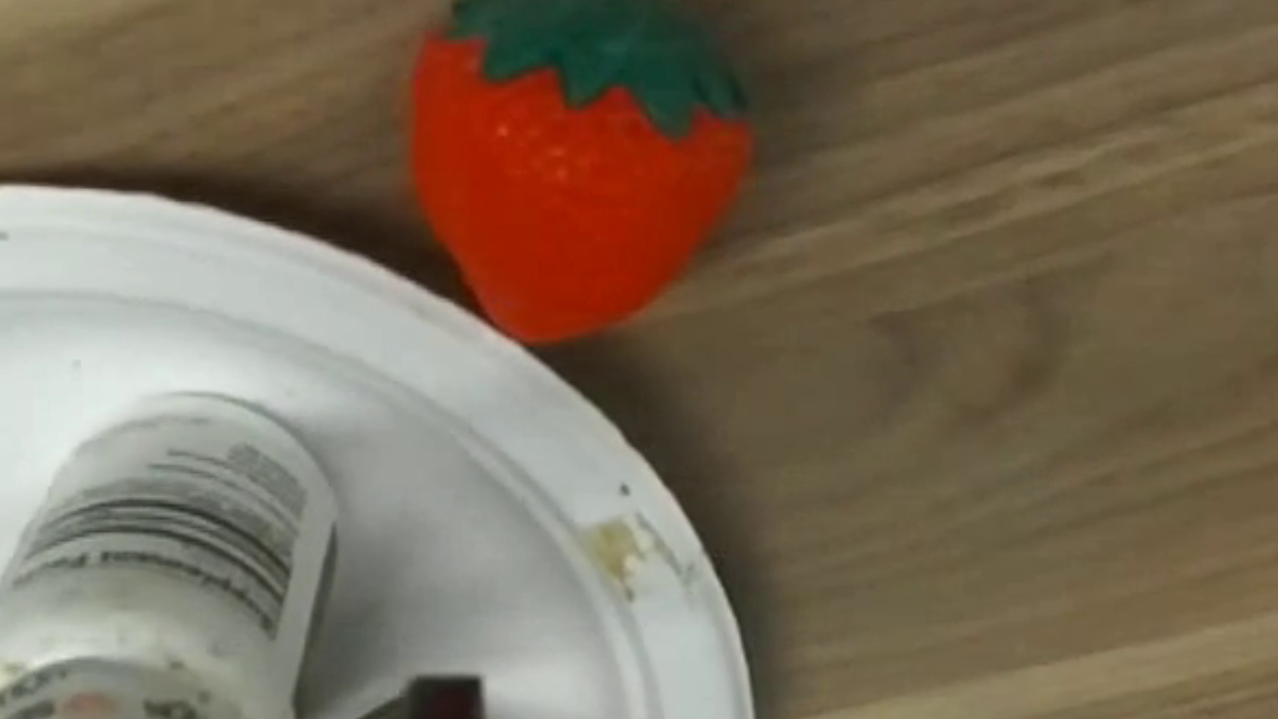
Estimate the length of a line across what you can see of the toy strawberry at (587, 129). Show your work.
Real size ≈ 4.4 cm
Edge pixels: (433, 229), (716, 46)
Size in the image = sqrt((716 - 433)^2 + (229 - 46)^2) = 337 px
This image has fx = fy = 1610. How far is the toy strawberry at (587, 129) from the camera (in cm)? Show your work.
Distance from the camera = focal length * real size / size in the image = 1610 * 4.4 / 337 = 21.0 cm
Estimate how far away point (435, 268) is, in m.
0.250
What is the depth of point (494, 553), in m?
0.274
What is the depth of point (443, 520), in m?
0.271
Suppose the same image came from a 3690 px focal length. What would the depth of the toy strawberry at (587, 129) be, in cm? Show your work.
Distance from the camera = focal length * real size / size in the image = 3690 * 4.4 / 337 = 48.2 cm
